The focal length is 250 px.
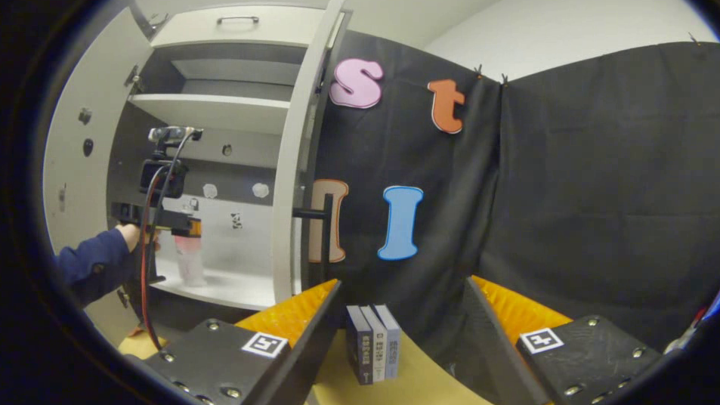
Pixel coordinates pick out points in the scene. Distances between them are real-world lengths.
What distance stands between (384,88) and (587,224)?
957 millimetres

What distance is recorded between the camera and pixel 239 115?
0.49 meters

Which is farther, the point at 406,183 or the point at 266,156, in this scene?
the point at 406,183

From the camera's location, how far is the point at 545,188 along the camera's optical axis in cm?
72.6

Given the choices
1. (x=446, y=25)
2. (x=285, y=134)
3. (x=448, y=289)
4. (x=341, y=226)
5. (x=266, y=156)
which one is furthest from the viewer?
(x=446, y=25)

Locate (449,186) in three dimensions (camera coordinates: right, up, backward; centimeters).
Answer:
(36.8, 7.3, -94.6)

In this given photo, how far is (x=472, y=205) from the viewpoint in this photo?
94.8 cm

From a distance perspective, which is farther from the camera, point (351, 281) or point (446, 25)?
point (446, 25)

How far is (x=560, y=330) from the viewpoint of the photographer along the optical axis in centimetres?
5.8

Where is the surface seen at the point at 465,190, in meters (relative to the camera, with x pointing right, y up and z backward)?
(0.437, 0.051, -0.935)

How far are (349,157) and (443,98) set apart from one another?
520 millimetres

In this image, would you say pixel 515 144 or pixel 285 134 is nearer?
pixel 285 134

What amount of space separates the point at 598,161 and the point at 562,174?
16.6 cm

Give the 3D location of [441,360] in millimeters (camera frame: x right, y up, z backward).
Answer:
(389, -1010, -1005)

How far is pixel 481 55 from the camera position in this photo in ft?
4.30

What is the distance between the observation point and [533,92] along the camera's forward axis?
0.79 metres

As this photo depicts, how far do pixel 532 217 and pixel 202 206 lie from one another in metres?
1.17

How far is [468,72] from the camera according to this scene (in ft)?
3.10

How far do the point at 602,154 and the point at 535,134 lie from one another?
338 mm

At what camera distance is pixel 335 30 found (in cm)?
43.2

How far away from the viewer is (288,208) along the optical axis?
0.611 ft

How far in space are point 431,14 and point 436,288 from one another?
2635mm

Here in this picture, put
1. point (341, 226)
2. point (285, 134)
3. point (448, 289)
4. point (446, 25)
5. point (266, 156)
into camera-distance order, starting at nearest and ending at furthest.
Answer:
point (285, 134) → point (266, 156) → point (341, 226) → point (448, 289) → point (446, 25)
